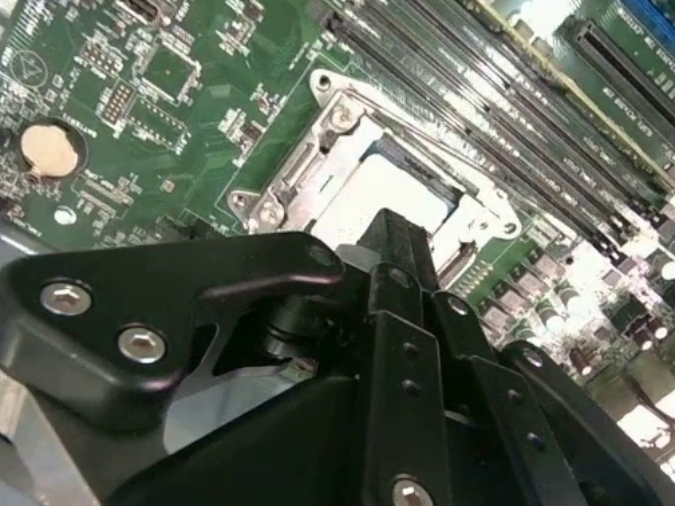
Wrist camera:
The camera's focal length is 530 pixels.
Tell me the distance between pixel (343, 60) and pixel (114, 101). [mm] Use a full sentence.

A straight line from pixel (343, 60) to pixel (114, 101) would be 85 mm long.

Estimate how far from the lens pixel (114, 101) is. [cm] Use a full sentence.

Seen from the camera, pixel (114, 101) lies at a depth of 19.8 cm.

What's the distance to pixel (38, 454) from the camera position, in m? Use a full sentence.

Pixel (38, 454) is at a depth of 0.068 m.

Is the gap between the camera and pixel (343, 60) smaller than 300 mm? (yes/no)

yes

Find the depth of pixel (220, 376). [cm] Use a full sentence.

The camera is separated from pixel (220, 376) by 10.2 cm.

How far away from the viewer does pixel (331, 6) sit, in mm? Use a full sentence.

Looking through the camera, pixel (331, 6) is about 168 mm away.

